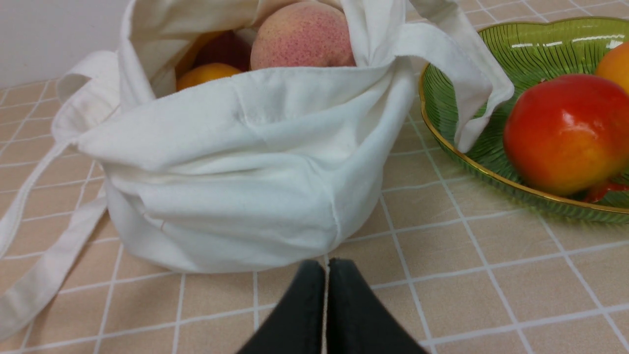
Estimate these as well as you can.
Q: Point [136, 74] is how far from the camera? No need to be exact. Tell me briefly.
A: Maybe 22cm.
Q: Point to the bag, then give the depth in cm.
A: [245, 187], 20cm
